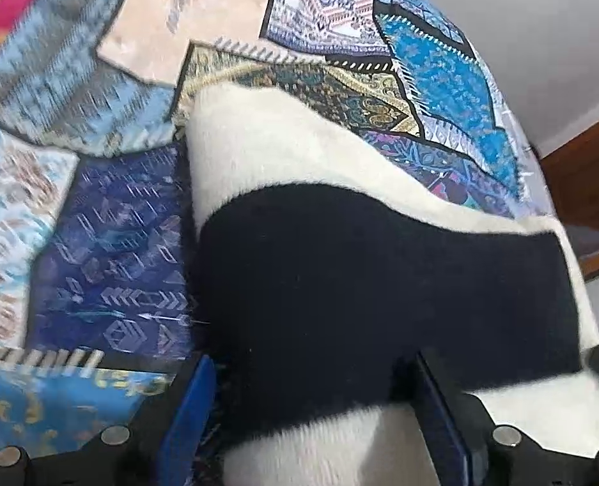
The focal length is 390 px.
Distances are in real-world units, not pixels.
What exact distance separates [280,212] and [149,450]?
0.10 meters

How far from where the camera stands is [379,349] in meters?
0.12

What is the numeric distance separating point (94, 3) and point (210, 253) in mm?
328

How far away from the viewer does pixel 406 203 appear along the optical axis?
204 mm

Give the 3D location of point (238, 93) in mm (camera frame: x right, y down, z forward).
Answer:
(-38, -92, 229)

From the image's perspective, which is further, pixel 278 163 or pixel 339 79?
pixel 339 79

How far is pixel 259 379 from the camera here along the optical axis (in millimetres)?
116

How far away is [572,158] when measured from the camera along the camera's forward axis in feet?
6.28

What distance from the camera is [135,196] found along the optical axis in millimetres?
215

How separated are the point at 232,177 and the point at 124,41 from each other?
26.3 centimetres

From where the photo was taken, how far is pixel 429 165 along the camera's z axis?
1.166 feet

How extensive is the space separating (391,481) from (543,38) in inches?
79.88

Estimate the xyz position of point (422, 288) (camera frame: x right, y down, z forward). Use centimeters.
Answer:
(4.9, 1.8, 15.1)

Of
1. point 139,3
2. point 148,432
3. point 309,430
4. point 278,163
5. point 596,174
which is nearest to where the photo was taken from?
point 148,432

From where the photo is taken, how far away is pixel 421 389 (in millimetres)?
104

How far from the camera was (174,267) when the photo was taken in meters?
0.20

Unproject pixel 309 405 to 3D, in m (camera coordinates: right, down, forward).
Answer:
(0.003, 0.047, 0.107)

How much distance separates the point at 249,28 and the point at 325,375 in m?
0.42

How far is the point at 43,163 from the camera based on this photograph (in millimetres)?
212

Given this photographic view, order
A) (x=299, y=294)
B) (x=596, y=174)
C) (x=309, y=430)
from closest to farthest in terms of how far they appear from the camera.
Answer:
(x=309, y=430) < (x=299, y=294) < (x=596, y=174)

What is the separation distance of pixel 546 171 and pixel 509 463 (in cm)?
255.0

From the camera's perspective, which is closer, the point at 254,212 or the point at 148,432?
the point at 148,432

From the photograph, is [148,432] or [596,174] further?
[596,174]
